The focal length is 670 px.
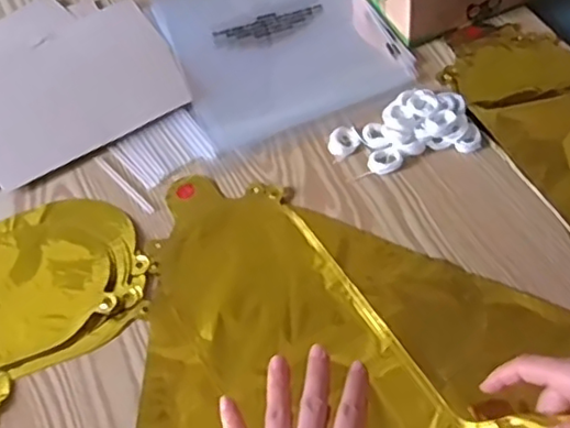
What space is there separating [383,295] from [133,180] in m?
0.240

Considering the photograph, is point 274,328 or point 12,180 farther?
point 12,180

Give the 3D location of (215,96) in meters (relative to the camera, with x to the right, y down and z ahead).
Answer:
(-0.064, -0.111, 0.642)

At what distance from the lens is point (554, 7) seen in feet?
2.217

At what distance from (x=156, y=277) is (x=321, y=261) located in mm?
129

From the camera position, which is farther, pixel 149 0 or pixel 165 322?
pixel 149 0

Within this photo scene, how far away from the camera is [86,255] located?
56.2 centimetres

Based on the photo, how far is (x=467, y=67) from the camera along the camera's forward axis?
24.53 inches

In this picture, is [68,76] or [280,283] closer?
[280,283]

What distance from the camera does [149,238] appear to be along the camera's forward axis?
56.6 cm

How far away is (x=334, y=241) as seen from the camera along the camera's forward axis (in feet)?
1.784

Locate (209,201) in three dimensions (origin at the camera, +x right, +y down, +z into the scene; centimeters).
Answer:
(-6.3, -1.0, 57.9)

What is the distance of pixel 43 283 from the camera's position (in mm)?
551

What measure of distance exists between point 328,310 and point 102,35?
1.240 ft

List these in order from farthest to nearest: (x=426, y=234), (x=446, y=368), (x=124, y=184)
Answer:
1. (x=124, y=184)
2. (x=426, y=234)
3. (x=446, y=368)

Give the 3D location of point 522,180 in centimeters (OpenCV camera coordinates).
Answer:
(20.5, -2.8, 56.2)

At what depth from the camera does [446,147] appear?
1.920ft

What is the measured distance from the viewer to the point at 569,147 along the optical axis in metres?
0.566

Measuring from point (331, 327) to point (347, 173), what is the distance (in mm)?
143

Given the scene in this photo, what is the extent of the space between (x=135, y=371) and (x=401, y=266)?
0.694ft

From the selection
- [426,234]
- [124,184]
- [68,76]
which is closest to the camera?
[426,234]

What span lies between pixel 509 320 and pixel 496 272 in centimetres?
4.2

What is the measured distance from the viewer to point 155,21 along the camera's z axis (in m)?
0.697
